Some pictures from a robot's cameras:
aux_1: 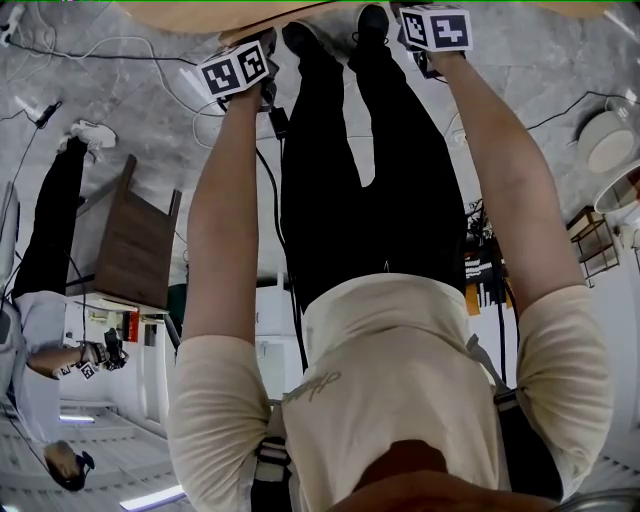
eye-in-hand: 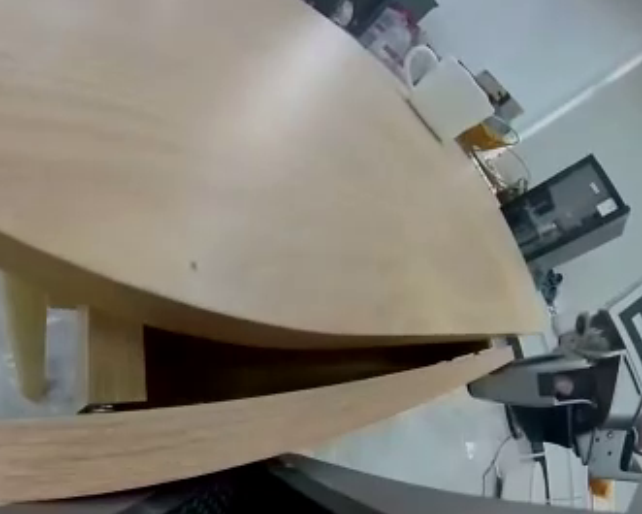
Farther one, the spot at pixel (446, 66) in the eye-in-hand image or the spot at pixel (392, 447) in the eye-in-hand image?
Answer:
The spot at pixel (392, 447) in the eye-in-hand image
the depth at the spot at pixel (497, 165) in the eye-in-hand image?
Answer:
260 centimeters
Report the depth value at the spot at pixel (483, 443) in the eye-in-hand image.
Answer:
122 centimeters
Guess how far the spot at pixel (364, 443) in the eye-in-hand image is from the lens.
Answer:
68 centimeters
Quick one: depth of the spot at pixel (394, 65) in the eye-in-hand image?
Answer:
267 centimeters
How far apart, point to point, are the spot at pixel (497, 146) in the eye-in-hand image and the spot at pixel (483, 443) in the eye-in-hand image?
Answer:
185 centimeters
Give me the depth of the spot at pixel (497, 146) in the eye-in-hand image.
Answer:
196 centimeters
